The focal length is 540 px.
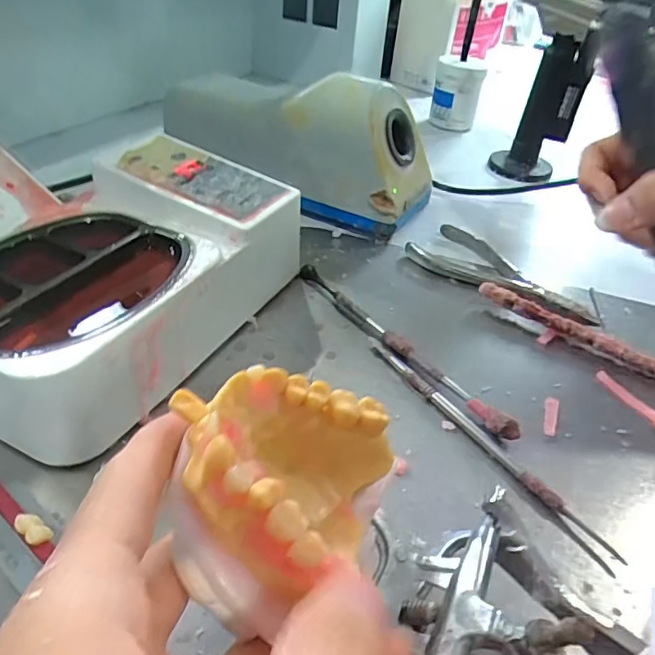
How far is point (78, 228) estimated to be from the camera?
28.2 centimetres

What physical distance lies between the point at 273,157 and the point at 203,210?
139 mm

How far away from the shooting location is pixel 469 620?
154 mm

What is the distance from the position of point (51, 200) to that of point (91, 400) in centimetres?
16.5

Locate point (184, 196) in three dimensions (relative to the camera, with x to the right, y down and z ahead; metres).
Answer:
(-0.077, -0.071, 0.291)

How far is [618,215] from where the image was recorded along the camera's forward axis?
0.27 metres

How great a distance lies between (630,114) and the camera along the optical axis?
0.967ft

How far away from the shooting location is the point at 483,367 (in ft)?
0.96

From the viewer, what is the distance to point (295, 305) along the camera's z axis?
1.076 ft

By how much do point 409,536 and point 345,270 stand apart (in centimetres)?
19.5

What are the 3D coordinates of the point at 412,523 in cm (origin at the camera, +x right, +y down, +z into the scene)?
(3.4, 7.8, 21.5)

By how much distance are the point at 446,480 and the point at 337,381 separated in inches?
2.98

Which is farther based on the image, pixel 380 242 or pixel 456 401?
pixel 380 242

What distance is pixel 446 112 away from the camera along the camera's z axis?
2.023 ft

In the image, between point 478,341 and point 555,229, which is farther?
point 555,229

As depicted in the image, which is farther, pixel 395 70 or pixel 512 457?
pixel 395 70

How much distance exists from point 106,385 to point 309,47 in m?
0.64

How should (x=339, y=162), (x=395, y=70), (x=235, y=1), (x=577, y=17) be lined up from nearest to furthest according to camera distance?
(x=339, y=162), (x=577, y=17), (x=235, y=1), (x=395, y=70)

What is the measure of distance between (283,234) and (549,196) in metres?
0.26

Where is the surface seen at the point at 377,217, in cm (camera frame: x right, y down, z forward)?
(3.6, -7.9, 38.7)

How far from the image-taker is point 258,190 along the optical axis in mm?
308

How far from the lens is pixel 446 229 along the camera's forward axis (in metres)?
0.41

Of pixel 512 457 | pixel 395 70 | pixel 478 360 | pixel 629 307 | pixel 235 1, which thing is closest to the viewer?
pixel 512 457
